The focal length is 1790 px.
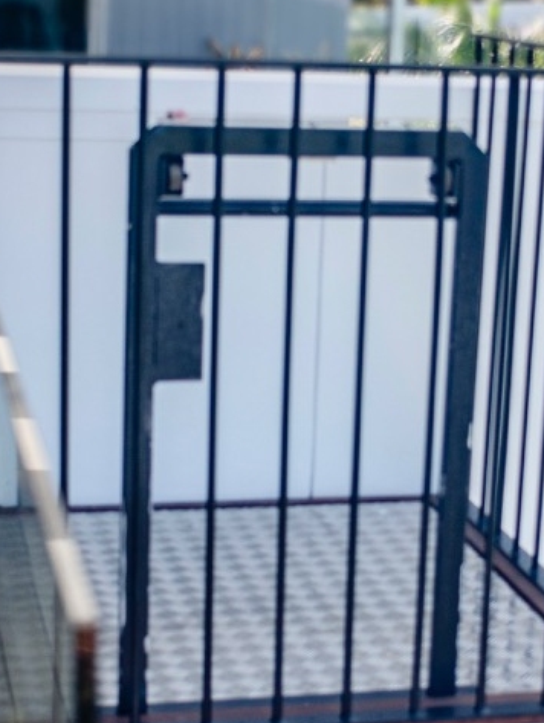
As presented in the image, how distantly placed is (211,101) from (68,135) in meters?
0.76

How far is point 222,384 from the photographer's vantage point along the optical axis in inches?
149

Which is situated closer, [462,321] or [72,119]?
[462,321]

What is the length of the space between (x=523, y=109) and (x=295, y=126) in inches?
32.5

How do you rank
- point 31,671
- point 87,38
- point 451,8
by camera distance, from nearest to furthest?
point 31,671, point 87,38, point 451,8

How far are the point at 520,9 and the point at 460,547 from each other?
60.2 feet

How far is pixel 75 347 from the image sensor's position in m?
3.67

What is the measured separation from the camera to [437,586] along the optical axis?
2944 mm

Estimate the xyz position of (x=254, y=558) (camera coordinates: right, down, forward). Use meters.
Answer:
(-0.03, 0.39, 3.56)

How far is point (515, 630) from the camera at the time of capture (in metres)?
3.35

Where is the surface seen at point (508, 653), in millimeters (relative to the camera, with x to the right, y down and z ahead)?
(425, 525, 3235)

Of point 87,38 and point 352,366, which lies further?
point 87,38

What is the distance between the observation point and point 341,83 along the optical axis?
3.58 metres

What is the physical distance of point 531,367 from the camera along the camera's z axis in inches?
133

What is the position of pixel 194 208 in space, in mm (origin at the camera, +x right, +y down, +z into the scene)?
(-120, -237, 2786)

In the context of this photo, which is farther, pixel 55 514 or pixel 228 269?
pixel 228 269

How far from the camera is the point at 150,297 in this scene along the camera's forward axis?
2.81 meters

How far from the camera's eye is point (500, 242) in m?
3.01

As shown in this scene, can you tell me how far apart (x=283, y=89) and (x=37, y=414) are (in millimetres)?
840

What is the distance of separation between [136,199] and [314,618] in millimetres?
945

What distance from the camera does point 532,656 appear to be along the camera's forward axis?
3.23 m

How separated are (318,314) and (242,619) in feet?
2.60

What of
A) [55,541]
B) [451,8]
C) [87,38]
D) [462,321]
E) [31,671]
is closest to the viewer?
[55,541]
